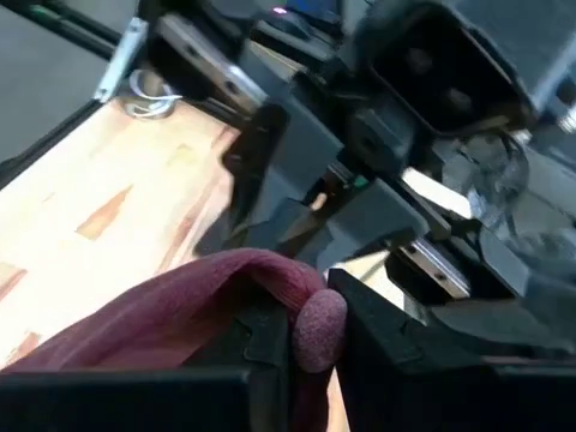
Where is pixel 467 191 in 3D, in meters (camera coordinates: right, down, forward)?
(0.943, -0.130, 2.071)

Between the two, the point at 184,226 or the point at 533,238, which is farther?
the point at 184,226

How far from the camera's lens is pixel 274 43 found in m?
0.969

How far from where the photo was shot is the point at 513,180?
220.8 cm

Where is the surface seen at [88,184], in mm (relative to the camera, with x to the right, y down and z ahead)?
(-280, -45, 533)

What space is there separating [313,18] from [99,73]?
59.7 centimetres

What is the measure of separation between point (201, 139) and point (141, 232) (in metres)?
0.235

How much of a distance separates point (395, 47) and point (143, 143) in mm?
569

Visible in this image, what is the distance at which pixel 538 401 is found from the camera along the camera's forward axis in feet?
0.119

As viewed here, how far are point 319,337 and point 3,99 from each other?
6.784 feet

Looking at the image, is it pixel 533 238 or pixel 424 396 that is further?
pixel 533 238

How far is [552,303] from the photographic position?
14.28 inches

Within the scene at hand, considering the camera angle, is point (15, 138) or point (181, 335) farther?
point (15, 138)

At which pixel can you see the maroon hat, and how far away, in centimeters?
[319, 323], 7.8 centimeters

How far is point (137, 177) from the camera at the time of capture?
22.75 inches

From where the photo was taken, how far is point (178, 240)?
0.540 meters

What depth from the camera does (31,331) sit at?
0.393 metres

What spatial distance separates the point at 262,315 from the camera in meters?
0.075
